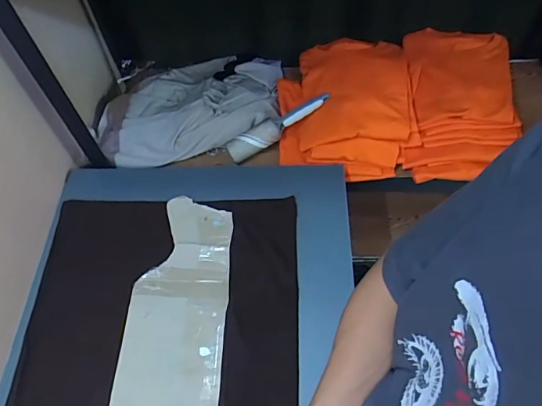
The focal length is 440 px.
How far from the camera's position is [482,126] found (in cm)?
78.6

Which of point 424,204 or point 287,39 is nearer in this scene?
point 287,39

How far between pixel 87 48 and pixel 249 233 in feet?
1.79

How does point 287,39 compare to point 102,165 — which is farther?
point 287,39

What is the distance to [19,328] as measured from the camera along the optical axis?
2.355 feet

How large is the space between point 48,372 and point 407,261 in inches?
24.18

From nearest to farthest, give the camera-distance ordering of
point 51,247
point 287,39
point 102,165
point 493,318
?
point 493,318, point 51,247, point 102,165, point 287,39

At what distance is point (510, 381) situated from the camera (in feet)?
0.97

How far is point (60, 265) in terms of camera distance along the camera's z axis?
2.490ft

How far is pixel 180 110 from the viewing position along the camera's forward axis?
90.6 centimetres

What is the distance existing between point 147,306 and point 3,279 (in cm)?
25.9

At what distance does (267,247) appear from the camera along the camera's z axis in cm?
70.3

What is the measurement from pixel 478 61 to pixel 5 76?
0.82 metres

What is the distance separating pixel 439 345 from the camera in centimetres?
40.9

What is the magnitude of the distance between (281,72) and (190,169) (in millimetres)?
348

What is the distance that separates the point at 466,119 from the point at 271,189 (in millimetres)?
373

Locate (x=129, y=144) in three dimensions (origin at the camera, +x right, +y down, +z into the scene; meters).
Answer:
(-0.282, -0.116, 0.870)

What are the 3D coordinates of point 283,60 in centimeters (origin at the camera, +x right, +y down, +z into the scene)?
(2.9, -32.8, 100.8)

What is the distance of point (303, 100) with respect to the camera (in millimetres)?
880

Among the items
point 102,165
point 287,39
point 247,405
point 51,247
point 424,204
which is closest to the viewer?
point 247,405

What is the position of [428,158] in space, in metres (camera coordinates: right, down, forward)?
(0.291, -0.083, 0.811)

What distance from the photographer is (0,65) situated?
24.39 inches

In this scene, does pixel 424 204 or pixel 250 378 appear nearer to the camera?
pixel 250 378
